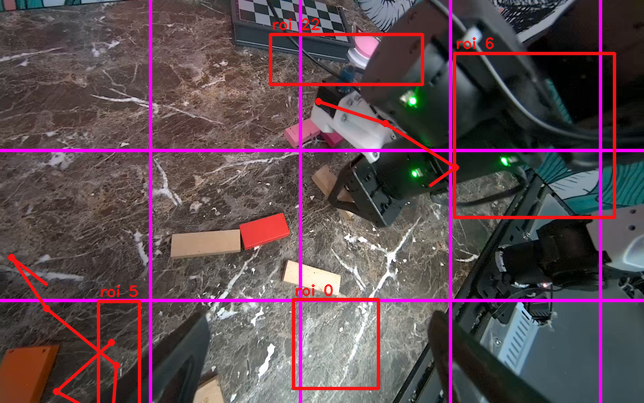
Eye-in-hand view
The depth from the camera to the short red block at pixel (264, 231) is 30 cm.
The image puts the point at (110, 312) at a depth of 23 cm.
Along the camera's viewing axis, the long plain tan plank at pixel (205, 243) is 27 cm out.
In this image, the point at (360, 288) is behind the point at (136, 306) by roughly 8 cm.
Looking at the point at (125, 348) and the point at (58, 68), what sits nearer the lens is the point at (125, 348).
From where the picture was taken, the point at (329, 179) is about 37 cm away.
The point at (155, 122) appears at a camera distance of 32 cm.
